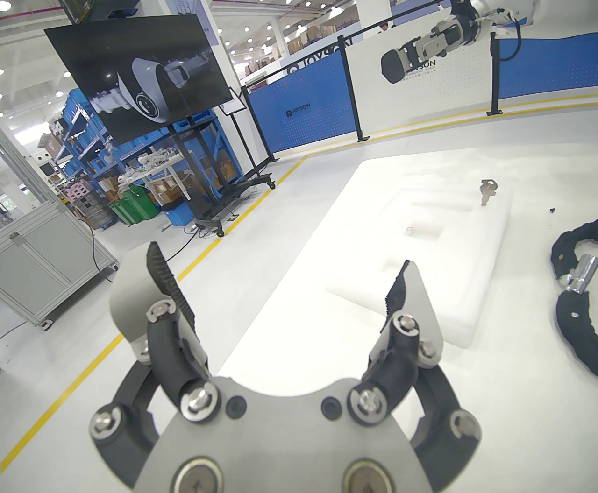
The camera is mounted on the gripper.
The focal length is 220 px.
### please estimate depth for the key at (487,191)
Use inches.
14.3 inches or so.

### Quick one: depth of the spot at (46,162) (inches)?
Roughly 162.5 inches.

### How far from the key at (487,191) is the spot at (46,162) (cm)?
It comes to 661.8 centimeters.

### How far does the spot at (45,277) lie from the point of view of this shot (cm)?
I'd say 198.7 centimeters.

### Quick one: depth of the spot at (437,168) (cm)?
I'd say 56.7 centimeters.

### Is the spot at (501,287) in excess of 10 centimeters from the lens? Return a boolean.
true

